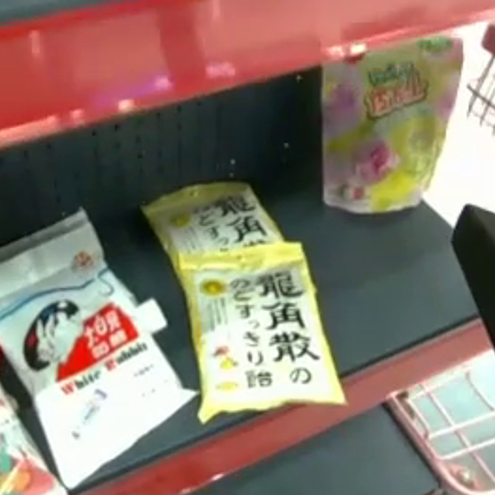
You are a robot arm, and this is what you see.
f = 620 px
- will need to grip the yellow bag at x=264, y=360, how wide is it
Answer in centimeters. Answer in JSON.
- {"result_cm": 12.4}
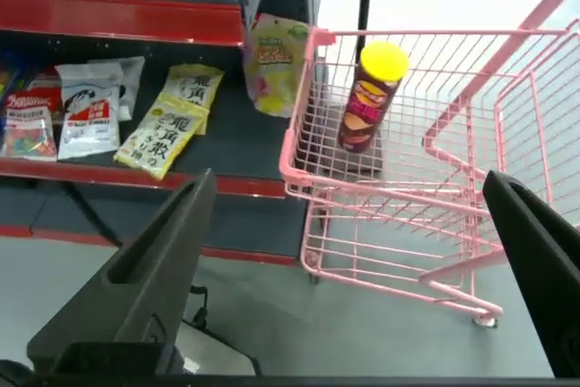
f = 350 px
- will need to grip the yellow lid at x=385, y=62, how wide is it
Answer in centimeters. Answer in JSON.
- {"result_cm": 6.8}
